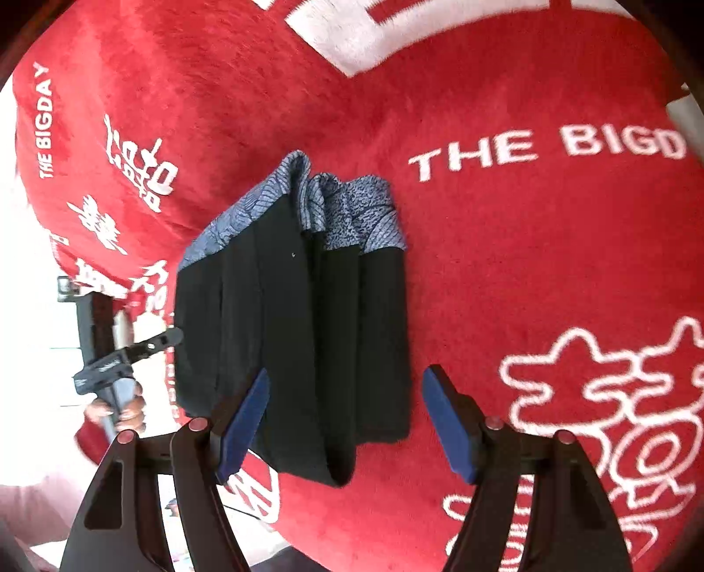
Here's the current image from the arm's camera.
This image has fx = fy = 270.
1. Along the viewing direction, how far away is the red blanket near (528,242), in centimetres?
12.7 cm.
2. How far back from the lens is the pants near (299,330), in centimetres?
14.1 cm.
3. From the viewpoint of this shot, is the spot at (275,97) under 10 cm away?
No.
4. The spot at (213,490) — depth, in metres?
0.050 m.
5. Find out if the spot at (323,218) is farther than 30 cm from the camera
No.
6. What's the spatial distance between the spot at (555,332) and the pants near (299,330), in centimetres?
13.9 cm.
